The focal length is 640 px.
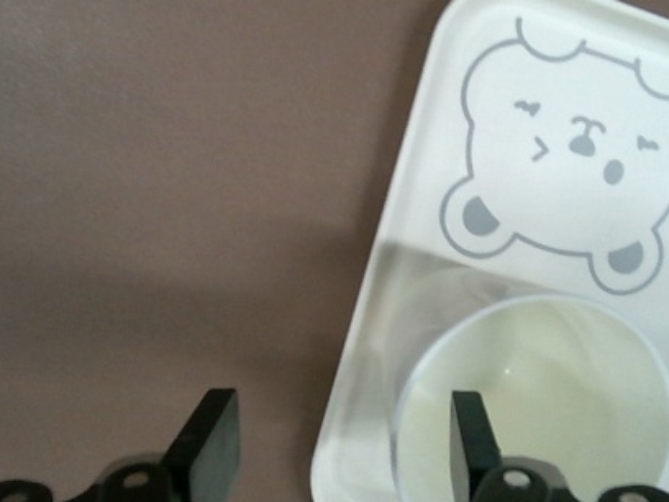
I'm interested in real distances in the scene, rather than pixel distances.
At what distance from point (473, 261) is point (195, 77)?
0.119 meters

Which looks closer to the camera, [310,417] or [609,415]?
[609,415]

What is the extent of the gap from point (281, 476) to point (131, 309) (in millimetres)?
84

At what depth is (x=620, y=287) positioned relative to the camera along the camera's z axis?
243mm

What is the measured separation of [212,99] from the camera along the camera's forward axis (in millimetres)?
223

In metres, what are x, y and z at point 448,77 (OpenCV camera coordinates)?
(0.041, -0.062, 0.222)

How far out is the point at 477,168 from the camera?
22.9 centimetres

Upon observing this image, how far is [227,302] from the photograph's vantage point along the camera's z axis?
23.5 centimetres

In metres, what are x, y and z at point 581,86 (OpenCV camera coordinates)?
(0.092, -0.061, 0.227)

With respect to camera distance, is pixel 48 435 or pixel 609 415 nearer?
pixel 609 415

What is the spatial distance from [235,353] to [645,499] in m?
0.159

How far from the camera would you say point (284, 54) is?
0.222 meters

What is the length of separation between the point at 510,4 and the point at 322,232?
10.7 centimetres

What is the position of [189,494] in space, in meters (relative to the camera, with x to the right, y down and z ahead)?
(-0.028, 0.047, 0.129)

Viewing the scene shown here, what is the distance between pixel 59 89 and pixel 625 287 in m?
0.220

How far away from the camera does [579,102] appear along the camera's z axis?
228 mm

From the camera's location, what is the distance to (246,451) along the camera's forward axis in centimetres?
24.6

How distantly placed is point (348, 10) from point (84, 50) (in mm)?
91

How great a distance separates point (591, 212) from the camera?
0.236 m

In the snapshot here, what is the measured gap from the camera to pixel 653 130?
0.232 m

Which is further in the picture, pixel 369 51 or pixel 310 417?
pixel 310 417
